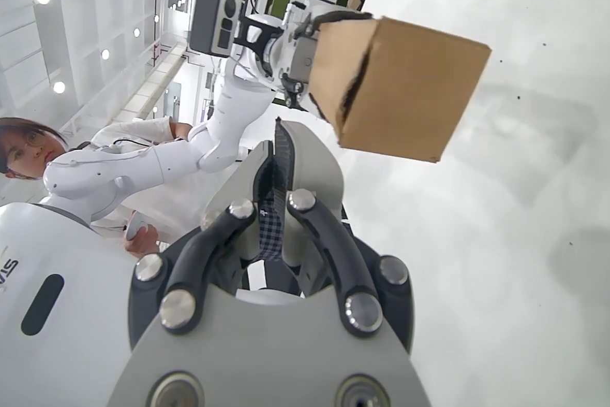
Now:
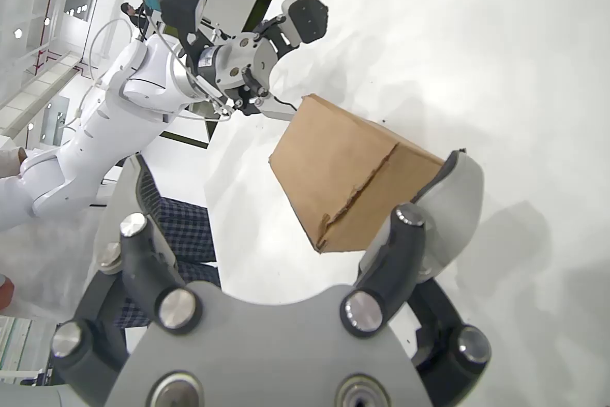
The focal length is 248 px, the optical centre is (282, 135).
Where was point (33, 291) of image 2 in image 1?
[193, 224]
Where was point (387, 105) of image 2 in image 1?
[544, 27]
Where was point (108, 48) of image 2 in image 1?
hidden
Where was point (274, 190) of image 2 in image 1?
hidden
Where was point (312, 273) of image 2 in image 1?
[456, 198]
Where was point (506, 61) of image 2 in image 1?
out of view
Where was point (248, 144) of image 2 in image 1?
hidden
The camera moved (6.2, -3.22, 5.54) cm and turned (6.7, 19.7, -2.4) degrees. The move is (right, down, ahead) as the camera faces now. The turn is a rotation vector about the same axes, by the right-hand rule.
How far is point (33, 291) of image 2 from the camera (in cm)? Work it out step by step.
Same point in image 1: (193, 224)
Lens distortion: too large to triangulate
Depth by eye: about 50.9 cm
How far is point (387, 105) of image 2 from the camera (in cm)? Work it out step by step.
Same point in image 1: (544, 27)
Lens distortion: too large to triangulate
Depth by eye: about 22.6 cm
